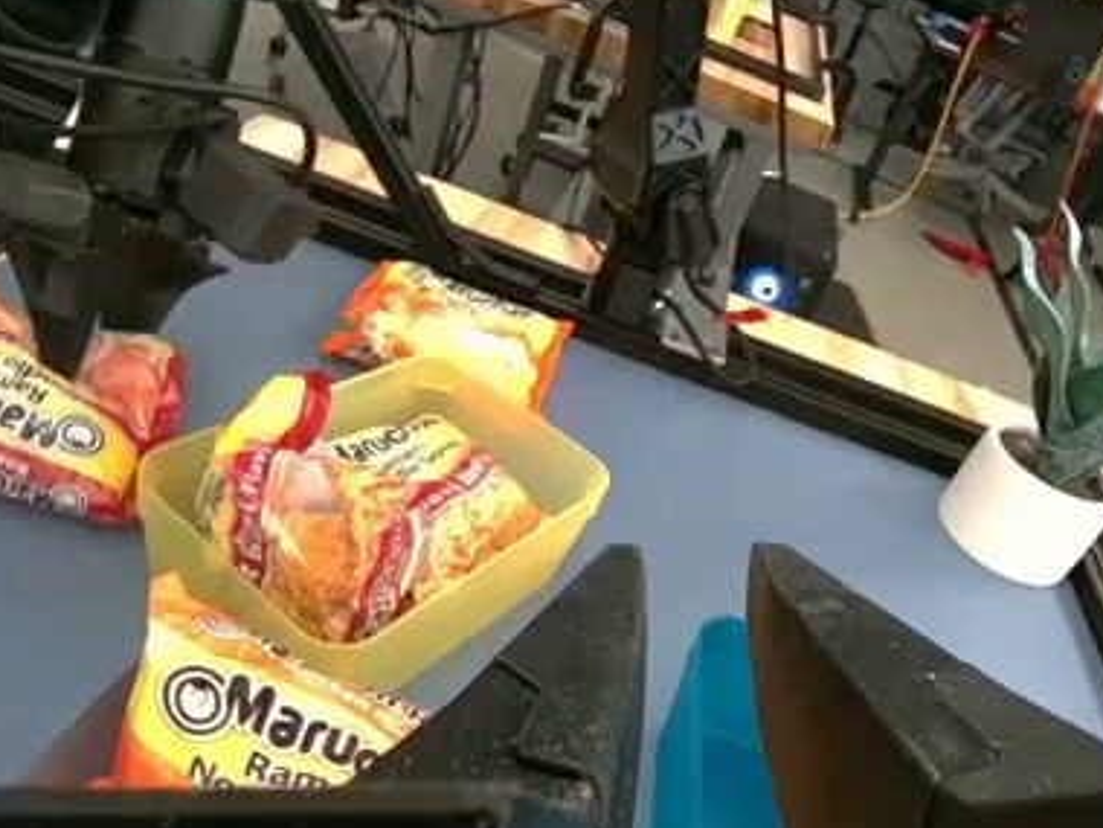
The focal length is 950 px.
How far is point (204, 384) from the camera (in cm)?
51.9
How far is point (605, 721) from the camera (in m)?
0.07
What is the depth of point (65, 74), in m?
0.39
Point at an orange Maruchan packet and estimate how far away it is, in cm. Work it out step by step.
Location: (416, 312)
Edge pixels: (349, 301), (553, 369)
Apparent size = √((553 - 349)² + (369 - 301)²) = 215 px
Physical size ≈ 13.5 cm
Distance = focal length × physical size / apparent size = 950 × 13.5 / 215 = 59.7 cm
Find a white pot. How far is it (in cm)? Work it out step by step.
Location: (1023, 527)
Edge pixels: (965, 463), (1087, 548)
Apparent size = √((1087 - 965)² + (548 - 463)²) = 149 px
Physical size ≈ 9.5 cm
Distance = focal length × physical size / apparent size = 950 × 9.5 / 149 = 60.6 cm
